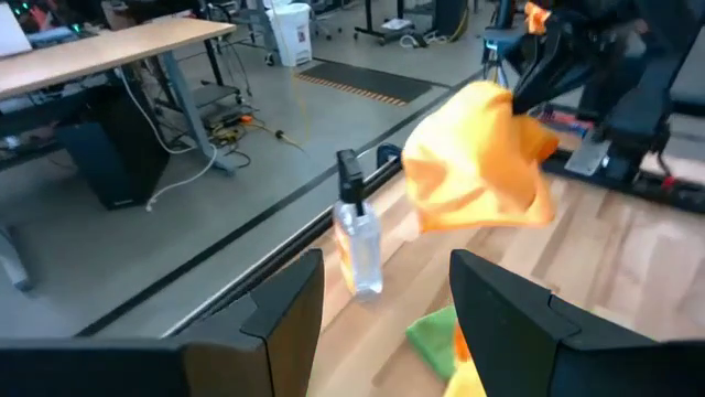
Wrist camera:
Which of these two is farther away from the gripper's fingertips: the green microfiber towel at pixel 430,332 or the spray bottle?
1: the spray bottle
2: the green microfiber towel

2

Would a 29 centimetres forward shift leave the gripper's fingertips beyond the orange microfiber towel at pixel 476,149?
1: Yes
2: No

1

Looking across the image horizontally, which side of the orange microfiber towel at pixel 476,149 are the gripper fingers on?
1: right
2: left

2

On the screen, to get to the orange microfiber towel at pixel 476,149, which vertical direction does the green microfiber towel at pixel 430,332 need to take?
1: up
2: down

1

